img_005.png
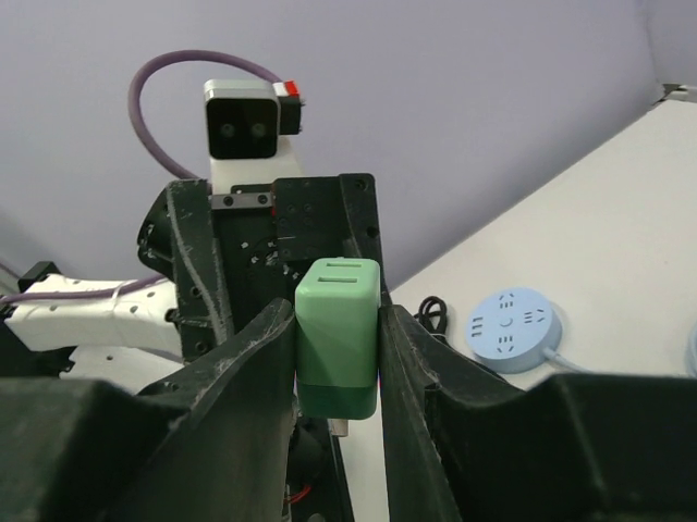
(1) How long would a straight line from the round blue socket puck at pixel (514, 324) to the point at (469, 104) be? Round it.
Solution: 14 inches
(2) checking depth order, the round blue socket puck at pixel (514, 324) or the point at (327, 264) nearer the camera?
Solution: the point at (327, 264)
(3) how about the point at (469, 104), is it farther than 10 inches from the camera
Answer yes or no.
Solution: yes
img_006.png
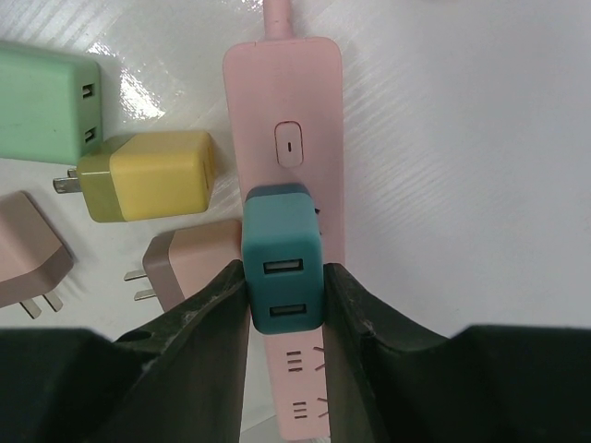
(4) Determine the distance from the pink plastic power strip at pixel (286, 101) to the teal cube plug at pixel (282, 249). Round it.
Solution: 2 inches
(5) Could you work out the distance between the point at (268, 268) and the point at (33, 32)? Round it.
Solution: 5 inches
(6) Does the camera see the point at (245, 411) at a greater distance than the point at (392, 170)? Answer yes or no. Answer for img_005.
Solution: no
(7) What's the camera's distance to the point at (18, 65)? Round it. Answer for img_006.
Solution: 5 inches
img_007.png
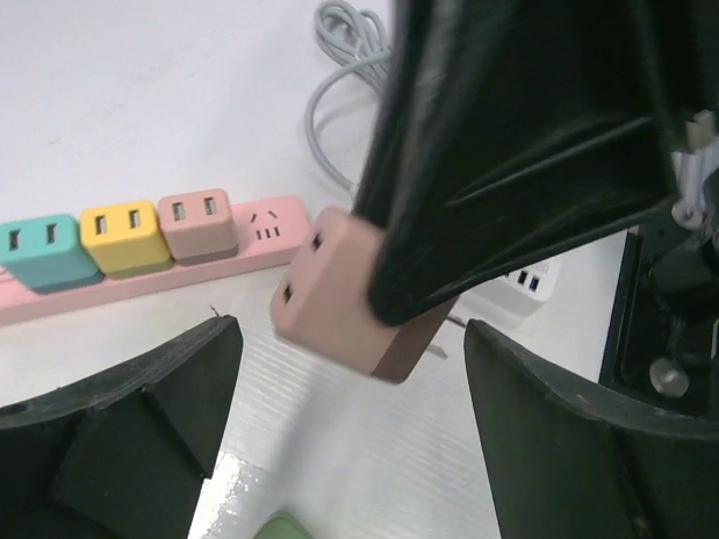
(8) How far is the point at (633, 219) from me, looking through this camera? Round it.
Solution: 4 inches
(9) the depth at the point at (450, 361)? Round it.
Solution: 13 inches
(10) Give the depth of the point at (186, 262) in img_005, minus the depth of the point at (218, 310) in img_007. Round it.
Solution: -4 inches
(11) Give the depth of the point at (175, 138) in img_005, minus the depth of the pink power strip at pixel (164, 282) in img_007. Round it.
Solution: 12 inches
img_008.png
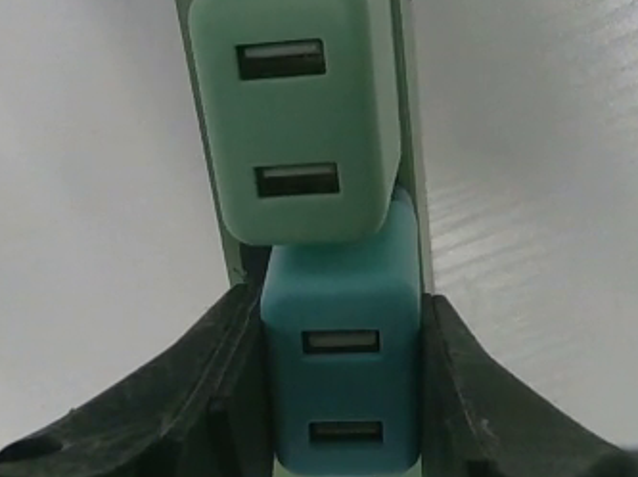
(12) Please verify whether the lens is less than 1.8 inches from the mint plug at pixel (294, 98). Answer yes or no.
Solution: no
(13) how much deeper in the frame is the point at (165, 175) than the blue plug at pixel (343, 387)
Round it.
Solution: 3 inches
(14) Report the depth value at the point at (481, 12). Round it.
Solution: 6 inches
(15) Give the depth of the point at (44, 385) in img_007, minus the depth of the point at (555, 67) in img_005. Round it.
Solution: -15 inches
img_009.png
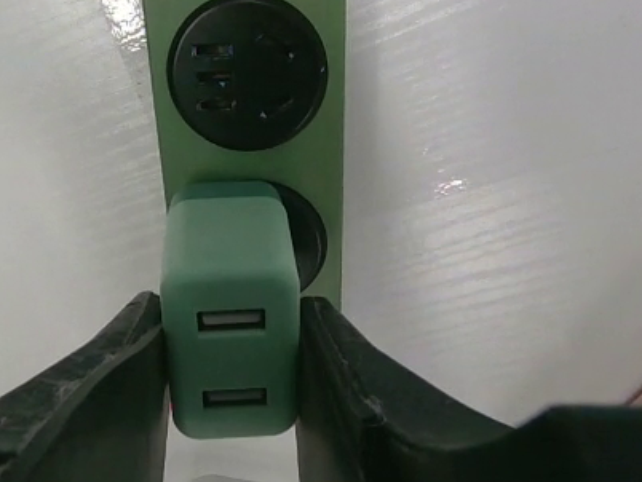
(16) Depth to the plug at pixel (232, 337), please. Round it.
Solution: 5 inches
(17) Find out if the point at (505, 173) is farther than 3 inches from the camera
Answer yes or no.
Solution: yes
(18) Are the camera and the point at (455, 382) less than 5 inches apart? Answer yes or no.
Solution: no
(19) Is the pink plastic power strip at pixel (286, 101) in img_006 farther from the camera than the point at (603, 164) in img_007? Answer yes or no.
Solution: yes
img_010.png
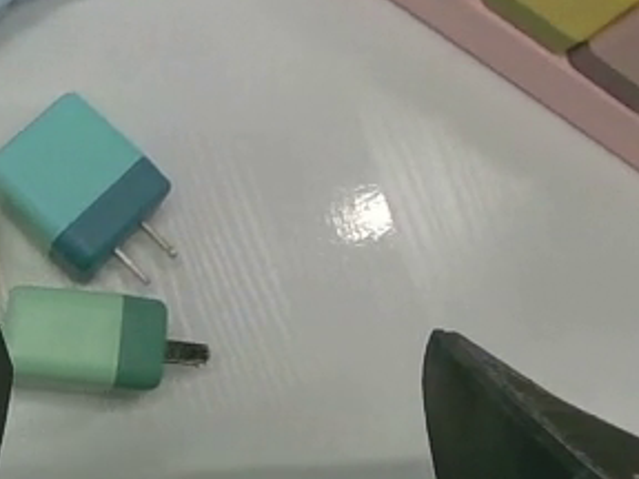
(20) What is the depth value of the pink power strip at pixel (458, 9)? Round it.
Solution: 13 inches
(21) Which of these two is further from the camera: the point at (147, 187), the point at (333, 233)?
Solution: the point at (333, 233)
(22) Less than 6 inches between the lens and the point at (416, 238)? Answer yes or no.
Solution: no
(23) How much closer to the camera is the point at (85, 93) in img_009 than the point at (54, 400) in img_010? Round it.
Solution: 4 inches
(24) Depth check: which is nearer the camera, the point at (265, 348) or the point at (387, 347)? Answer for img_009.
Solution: the point at (265, 348)
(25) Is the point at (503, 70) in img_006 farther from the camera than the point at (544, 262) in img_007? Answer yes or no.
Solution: no
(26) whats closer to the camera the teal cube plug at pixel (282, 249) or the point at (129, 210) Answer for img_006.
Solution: the teal cube plug at pixel (282, 249)
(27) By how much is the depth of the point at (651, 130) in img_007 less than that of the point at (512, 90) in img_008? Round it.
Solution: 3 inches
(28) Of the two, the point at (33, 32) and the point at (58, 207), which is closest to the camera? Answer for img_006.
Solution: the point at (33, 32)
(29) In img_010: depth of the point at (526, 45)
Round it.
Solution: 14 inches
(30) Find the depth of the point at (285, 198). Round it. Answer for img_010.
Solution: 12 inches
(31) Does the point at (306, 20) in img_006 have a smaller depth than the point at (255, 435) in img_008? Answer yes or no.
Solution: no
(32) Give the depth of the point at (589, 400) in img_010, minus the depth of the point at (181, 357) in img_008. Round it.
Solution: 9 inches
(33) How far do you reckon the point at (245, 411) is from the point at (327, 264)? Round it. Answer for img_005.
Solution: 3 inches
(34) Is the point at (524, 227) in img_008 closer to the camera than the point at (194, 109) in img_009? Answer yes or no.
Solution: no
